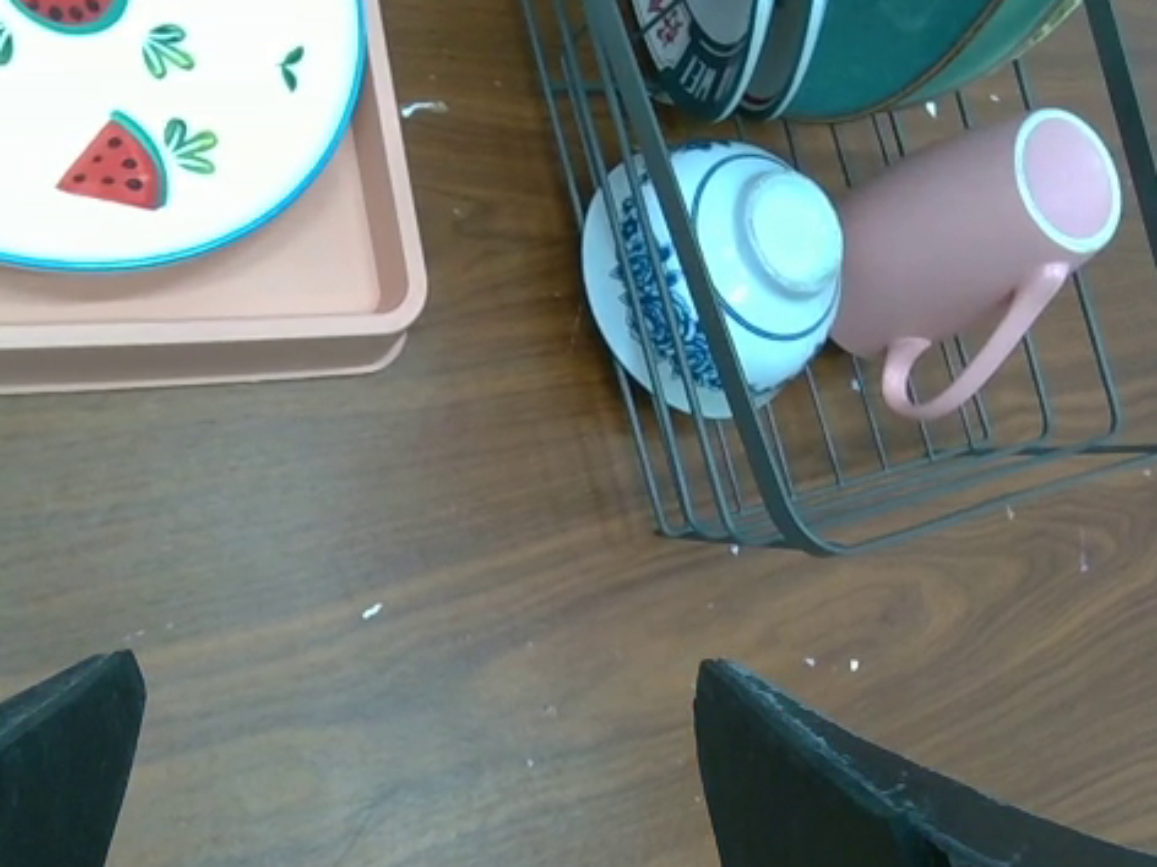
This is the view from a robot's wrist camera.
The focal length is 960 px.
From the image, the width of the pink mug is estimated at 3 inches.
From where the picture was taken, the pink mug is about 14 inches away.
